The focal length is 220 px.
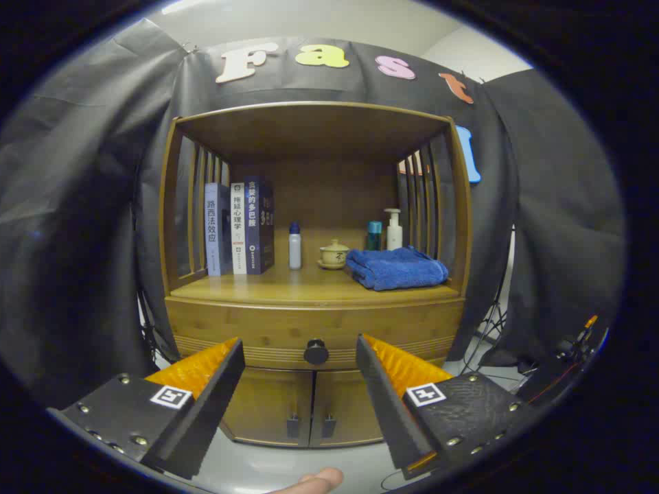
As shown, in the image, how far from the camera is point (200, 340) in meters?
0.338

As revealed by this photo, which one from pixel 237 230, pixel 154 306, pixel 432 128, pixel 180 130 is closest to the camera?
pixel 180 130

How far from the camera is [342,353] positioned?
366 millimetres

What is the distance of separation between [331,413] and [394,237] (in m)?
0.578

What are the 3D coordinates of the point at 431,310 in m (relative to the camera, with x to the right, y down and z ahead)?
(0.195, 0.133, 0.378)

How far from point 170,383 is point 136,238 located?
78.8 centimetres

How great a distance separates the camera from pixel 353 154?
61.3 centimetres

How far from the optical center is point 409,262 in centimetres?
44.3

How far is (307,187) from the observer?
69.9 centimetres

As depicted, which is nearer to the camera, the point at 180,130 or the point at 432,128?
the point at 180,130

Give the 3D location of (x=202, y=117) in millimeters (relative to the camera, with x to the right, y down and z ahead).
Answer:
(-229, -289, 307)

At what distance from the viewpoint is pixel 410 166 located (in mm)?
635

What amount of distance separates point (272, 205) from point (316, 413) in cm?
67.9

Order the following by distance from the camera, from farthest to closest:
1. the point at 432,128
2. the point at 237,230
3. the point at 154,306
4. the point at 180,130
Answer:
1. the point at 154,306
2. the point at 237,230
3. the point at 432,128
4. the point at 180,130

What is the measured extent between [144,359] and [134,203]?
0.659 metres

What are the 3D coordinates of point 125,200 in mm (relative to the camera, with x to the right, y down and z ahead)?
(-685, -200, 513)

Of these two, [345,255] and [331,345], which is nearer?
[331,345]

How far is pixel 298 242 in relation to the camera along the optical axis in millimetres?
609

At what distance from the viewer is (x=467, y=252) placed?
0.372 metres

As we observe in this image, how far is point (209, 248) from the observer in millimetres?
496

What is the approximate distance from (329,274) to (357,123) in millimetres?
415

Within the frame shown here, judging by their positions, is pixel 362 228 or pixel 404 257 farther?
pixel 362 228

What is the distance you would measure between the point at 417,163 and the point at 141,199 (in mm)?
912
